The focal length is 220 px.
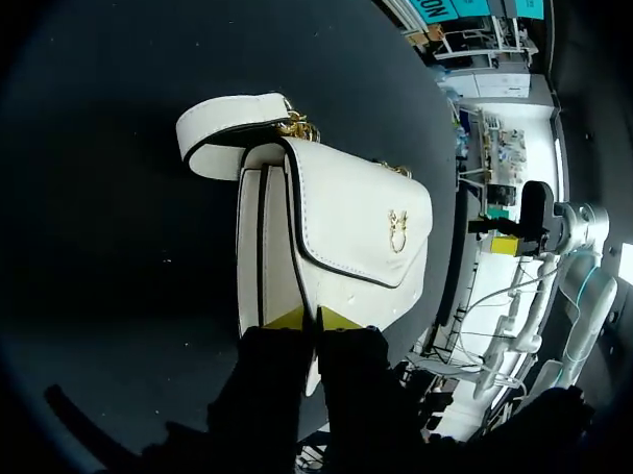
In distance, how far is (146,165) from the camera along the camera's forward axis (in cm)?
8.7

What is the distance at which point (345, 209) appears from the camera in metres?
0.116

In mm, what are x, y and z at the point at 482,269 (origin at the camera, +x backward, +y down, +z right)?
(-3374, 651, 3219)

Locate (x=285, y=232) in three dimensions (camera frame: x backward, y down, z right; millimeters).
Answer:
(-105, -2, -15)

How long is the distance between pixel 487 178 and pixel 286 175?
4.560 metres

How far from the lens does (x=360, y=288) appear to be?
0.135m

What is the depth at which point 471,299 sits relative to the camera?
3.494 meters

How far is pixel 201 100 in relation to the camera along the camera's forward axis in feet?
0.330

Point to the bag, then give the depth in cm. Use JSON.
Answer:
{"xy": [343, 223], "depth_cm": 11.5}

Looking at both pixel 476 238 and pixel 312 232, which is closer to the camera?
pixel 312 232

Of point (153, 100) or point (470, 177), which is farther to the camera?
point (470, 177)

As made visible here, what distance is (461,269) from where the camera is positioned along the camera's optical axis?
91.0 centimetres

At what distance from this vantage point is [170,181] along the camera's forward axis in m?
0.099

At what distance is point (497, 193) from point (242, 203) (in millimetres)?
4573

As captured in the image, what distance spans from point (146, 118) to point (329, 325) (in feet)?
0.471

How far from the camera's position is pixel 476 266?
347.7 cm

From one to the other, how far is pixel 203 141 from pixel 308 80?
117 millimetres
